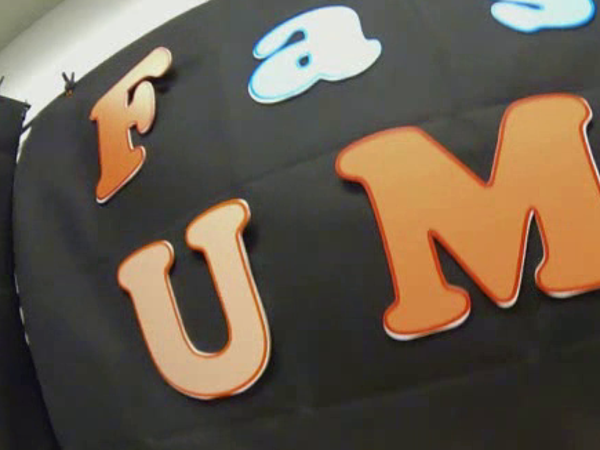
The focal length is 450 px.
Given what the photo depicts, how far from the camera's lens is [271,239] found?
2.330 feet

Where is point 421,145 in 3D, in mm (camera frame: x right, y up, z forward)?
(171, 139, 634)

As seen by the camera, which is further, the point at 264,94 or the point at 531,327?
the point at 264,94

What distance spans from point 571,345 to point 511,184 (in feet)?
0.910

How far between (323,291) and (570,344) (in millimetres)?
379

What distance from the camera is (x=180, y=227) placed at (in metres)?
0.790

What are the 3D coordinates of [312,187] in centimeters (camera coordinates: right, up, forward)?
(1.7, 6.8, 70.0)

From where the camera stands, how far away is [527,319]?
539mm

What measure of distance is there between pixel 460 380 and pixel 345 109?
0.513 m

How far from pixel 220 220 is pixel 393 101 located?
0.352m

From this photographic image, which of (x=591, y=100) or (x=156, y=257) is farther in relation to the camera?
(x=156, y=257)

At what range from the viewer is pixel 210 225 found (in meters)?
0.754

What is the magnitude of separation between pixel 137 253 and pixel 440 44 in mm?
670

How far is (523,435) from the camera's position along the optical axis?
51.6 cm

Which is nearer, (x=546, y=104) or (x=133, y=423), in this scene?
(x=546, y=104)

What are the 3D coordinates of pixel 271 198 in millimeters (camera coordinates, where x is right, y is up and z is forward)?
(-48, 51, 722)

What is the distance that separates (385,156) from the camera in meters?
0.654

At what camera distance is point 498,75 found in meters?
0.602

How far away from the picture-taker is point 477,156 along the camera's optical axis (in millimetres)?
599

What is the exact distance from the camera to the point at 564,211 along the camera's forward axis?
0.525 m

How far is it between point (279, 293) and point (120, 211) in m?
0.419
